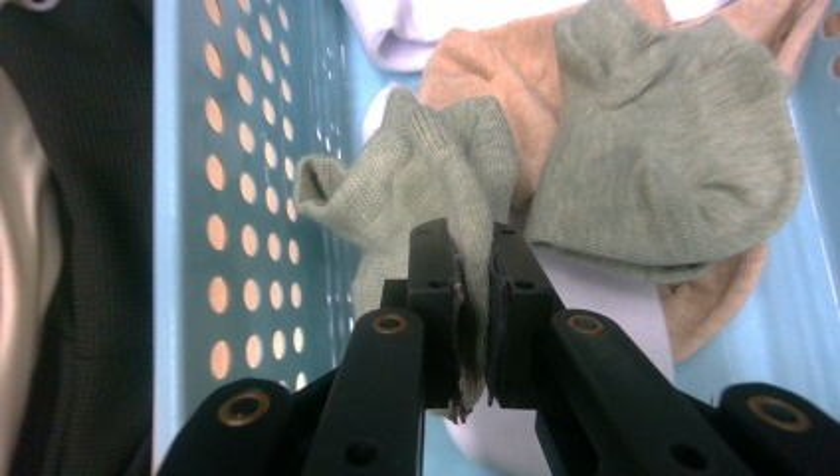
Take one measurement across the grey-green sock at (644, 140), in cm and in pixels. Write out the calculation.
Real size ≈ 7.0 cm
Edge pixels: (561, 129), (798, 163)
Size in the image = √((798 − 561)² + (163 − 129)²) = 239 px
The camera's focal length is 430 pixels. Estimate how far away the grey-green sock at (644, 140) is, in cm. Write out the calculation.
Distance = focal length × real size / size in the image = 430 × 7.0 / 239 = 12.6 cm
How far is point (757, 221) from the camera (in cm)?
12.4
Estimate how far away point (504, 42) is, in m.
0.161
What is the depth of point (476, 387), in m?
0.088
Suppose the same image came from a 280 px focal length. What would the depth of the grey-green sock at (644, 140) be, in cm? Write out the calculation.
Distance = focal length × real size / size in the image = 280 × 7.0 / 239 = 8.2 cm
